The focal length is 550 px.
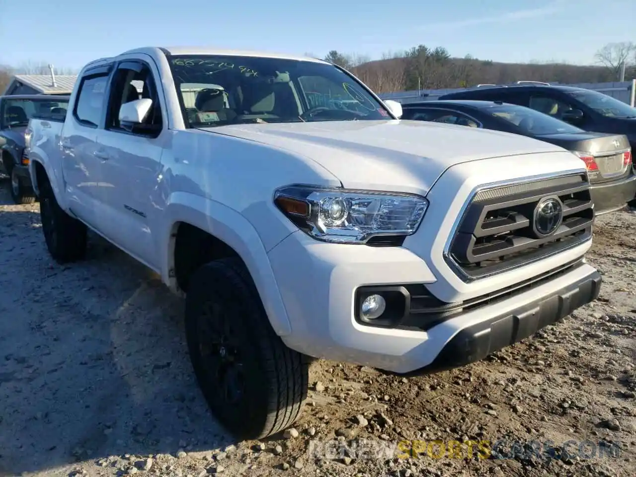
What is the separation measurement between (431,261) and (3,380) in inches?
108

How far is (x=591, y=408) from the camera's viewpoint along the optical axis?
2873 millimetres

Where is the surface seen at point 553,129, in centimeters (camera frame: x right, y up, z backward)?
(266, 123, -620)

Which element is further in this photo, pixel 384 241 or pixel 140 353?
pixel 140 353

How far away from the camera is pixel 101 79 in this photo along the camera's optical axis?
14.4ft

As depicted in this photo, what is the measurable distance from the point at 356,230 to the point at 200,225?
0.88 m

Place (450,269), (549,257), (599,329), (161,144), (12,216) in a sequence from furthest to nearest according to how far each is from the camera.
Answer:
(12,216) > (599,329) > (161,144) > (549,257) > (450,269)

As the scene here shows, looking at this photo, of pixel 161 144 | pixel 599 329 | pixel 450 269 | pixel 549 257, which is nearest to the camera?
pixel 450 269

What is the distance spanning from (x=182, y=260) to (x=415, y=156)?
151 centimetres

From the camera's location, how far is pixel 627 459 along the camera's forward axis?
2.47 metres

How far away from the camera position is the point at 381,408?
9.69 feet

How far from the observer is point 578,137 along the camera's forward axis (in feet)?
18.6

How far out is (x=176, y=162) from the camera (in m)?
2.90

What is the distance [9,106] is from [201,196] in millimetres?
8706

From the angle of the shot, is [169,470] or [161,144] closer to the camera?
[169,470]

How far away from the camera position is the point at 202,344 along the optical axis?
279 centimetres

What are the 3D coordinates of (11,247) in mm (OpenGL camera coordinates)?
(-3564, -101, -6363)

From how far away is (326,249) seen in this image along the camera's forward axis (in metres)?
2.08

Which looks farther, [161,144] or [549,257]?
[161,144]

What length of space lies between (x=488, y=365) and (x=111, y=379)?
2300 mm

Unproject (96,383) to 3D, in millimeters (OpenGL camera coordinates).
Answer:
(-1318, -866, -3258)

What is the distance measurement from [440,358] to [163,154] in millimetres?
1866

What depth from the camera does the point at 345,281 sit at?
2.04 metres
